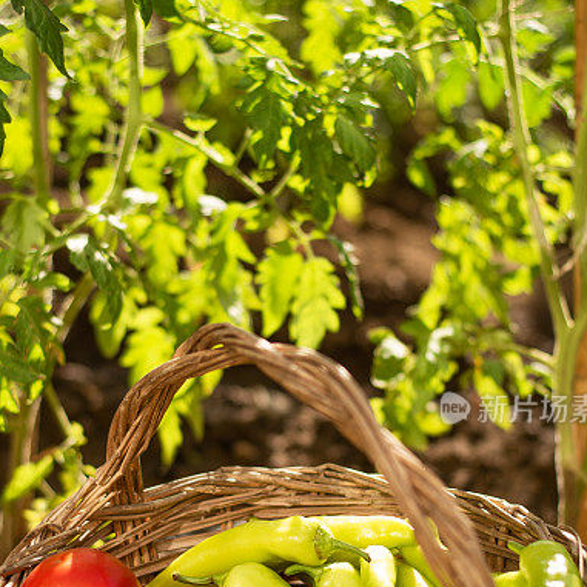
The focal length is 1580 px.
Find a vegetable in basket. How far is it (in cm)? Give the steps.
Position in the image: (278, 546)
Opposite edges: (151, 580), (404, 521)
Apparent span = sqrt((404 - 151)**2 + (580 - 521)**2) = 260 px
True span ~ 17.3 cm
Depth = focal length * true span / apparent span = 1580 * 17.3 / 260 = 105.1 cm
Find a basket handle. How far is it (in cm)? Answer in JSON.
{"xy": [353, 425], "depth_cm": 86.6}
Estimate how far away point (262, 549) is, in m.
1.05
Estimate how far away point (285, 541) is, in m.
1.04
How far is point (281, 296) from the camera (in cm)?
126.7
